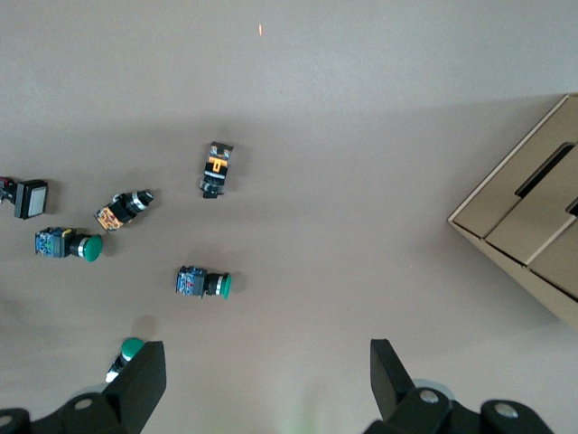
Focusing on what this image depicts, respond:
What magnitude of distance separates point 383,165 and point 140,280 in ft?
1.347

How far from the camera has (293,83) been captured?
0.468 meters

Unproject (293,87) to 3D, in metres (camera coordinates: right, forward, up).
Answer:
(0.002, 0.470, 0.176)

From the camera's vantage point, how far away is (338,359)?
61.6 centimetres

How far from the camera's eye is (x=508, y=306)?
0.607 metres

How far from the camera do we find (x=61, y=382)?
59.2 cm

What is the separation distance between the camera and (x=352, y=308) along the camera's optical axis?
0.586 m

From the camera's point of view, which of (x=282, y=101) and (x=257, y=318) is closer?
(x=282, y=101)

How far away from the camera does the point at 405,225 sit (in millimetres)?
544

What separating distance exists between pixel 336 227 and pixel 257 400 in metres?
0.356

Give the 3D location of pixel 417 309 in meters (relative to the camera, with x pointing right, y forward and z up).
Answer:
(0.216, 0.596, -0.156)

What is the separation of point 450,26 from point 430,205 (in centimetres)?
24.7

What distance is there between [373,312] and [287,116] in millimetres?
350

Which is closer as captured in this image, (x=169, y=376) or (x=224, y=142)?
(x=224, y=142)

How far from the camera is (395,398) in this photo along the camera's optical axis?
0.113 metres

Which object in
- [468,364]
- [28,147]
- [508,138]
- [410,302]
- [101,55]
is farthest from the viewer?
[468,364]

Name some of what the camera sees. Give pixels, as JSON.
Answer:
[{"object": "green-capped button", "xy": [129, 351]}]

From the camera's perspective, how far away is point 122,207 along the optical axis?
478 mm
